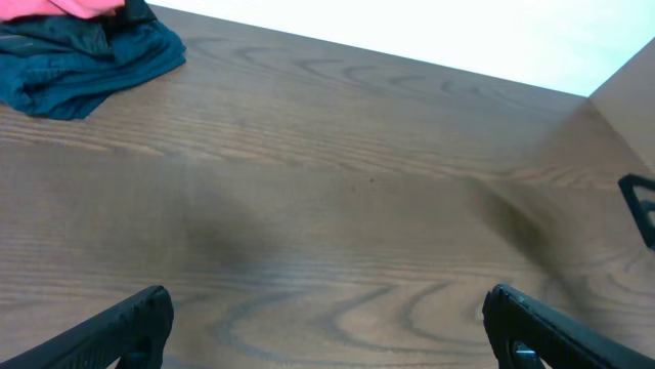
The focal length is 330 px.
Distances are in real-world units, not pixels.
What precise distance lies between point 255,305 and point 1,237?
0.827ft

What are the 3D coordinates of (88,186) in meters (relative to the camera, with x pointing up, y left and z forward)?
(-0.001, 0.272, 0.371)

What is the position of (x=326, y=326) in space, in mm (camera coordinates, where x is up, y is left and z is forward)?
(-155, 3, 364)

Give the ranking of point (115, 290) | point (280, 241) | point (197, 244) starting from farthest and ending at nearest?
1. point (280, 241)
2. point (197, 244)
3. point (115, 290)

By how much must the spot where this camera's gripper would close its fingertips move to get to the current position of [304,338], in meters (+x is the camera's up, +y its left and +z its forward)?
(-0.128, 0.026, 0.254)

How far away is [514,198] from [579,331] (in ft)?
1.960

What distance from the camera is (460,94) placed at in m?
0.746

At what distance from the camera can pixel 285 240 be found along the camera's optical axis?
40.8 centimetres

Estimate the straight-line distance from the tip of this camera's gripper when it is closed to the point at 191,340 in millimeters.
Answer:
283

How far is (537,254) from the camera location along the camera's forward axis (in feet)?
1.730

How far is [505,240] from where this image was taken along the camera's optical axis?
0.523m

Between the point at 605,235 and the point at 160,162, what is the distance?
0.762m

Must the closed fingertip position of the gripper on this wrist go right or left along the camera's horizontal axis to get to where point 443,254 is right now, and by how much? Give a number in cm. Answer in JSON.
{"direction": "right", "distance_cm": 16.2}

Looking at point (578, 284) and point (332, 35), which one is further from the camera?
point (332, 35)

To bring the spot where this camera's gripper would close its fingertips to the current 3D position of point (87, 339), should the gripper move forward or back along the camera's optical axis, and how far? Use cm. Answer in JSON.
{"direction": "back", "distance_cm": 3.2}

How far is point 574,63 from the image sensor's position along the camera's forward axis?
857 millimetres

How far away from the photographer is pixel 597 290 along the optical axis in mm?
521

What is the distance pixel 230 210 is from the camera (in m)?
0.409

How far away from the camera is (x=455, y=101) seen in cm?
72.2

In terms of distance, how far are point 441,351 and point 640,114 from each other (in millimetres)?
902

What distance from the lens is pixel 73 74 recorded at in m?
0.398

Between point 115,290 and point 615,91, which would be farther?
point 615,91

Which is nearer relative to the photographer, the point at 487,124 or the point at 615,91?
the point at 487,124

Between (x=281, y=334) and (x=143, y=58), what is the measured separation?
421 millimetres

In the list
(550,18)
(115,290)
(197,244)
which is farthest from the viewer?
(550,18)

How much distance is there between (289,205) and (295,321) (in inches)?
5.76

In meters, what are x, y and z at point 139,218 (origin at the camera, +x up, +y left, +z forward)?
(-0.037, 0.212, 0.368)
